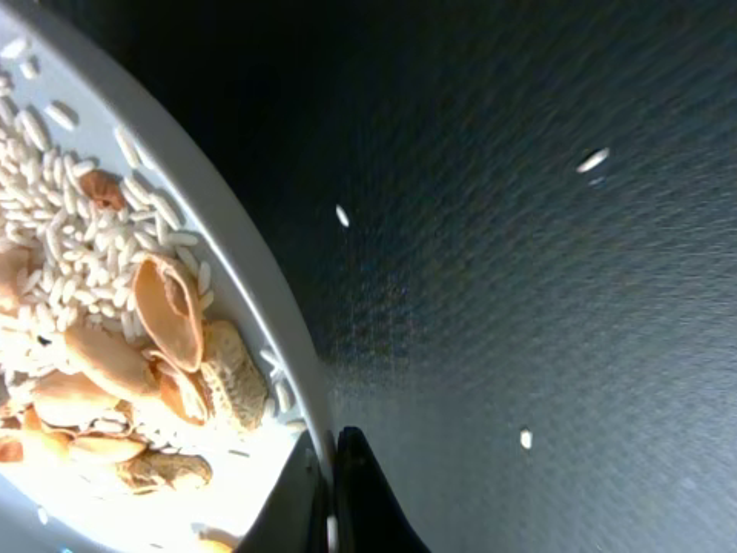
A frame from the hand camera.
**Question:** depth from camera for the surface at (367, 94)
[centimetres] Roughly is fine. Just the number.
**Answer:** 14

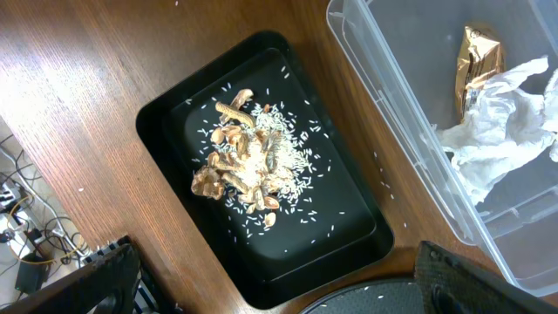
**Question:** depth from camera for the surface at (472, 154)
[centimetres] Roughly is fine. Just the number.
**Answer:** 26

